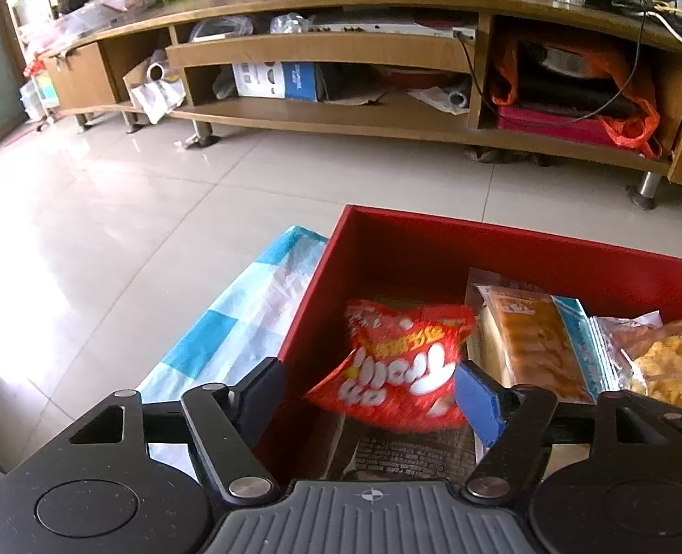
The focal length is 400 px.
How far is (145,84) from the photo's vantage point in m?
0.958

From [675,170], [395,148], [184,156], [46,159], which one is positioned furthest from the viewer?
[46,159]

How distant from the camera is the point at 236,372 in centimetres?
25.6

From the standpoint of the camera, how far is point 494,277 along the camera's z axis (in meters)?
0.245

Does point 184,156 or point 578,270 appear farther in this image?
point 184,156

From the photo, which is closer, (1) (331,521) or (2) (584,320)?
(1) (331,521)

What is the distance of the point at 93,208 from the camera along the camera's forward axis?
3.060 ft

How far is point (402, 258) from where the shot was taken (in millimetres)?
260

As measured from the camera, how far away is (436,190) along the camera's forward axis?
0.792m

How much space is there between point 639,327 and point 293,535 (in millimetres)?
251

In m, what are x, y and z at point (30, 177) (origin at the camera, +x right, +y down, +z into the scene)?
(-1.207, -0.375, 1.186)

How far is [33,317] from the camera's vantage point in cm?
69.7

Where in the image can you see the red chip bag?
(399,369)

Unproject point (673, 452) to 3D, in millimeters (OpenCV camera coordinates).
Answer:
(65, 35, 54)

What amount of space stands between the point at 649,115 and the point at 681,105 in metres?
0.077

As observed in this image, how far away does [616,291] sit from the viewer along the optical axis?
22.4 cm

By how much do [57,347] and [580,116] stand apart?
1086 millimetres

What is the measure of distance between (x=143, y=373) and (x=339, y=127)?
0.591 metres
